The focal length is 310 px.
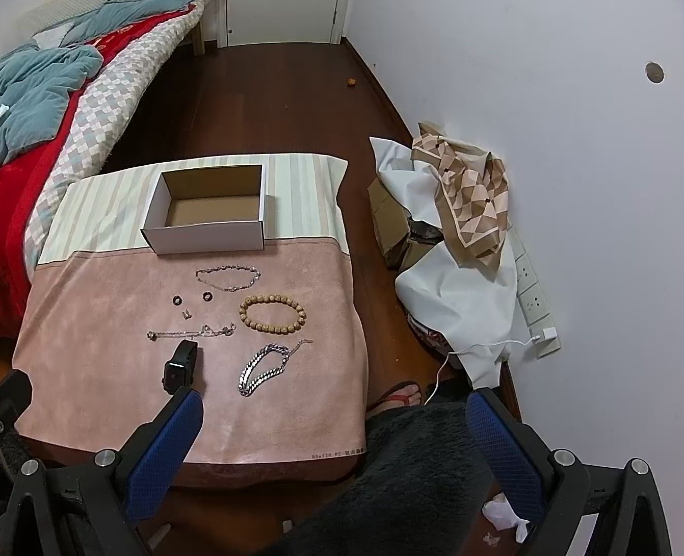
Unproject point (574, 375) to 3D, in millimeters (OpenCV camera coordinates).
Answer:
(569, 225, 582)

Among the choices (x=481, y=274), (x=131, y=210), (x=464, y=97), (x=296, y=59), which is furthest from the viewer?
(x=296, y=59)

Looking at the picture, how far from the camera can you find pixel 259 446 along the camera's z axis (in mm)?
338

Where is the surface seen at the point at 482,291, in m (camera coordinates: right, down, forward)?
(0.383, 0.031, 0.793)

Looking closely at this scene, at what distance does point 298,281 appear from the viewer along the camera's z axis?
455mm

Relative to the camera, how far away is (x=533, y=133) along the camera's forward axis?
634 mm

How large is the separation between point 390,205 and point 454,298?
0.337 m

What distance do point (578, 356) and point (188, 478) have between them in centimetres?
81.3

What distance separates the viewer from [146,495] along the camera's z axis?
0.186 ft

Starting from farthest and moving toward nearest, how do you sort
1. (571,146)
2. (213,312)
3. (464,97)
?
(464,97)
(571,146)
(213,312)

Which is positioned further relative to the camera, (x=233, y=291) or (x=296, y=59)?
(x=296, y=59)

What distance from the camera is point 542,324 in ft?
2.283

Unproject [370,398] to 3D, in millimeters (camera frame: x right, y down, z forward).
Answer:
(79, 330, 817)

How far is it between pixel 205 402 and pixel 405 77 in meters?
1.491

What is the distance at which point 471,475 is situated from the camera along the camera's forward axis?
253 millimetres

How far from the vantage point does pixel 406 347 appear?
906mm

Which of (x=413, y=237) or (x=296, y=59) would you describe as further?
(x=296, y=59)

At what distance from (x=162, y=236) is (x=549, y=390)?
0.923 metres

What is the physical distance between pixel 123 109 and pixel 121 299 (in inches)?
25.56

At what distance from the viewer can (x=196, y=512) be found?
0.583 meters

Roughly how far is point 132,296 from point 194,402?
1.316 feet

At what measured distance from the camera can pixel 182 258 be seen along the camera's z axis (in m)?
0.442

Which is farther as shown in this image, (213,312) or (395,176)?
(395,176)
